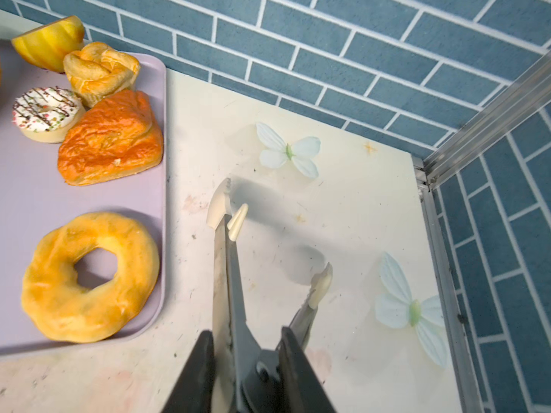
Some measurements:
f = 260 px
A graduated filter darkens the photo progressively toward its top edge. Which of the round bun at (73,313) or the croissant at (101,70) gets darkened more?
The croissant.
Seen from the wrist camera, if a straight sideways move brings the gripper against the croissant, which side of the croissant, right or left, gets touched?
Right.
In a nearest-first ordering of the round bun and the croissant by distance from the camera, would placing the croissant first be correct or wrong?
Wrong.
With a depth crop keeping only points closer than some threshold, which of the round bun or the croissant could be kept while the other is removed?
The round bun.
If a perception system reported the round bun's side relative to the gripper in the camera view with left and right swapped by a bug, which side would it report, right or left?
Right.
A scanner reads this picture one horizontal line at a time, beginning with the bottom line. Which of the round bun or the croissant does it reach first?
The round bun.
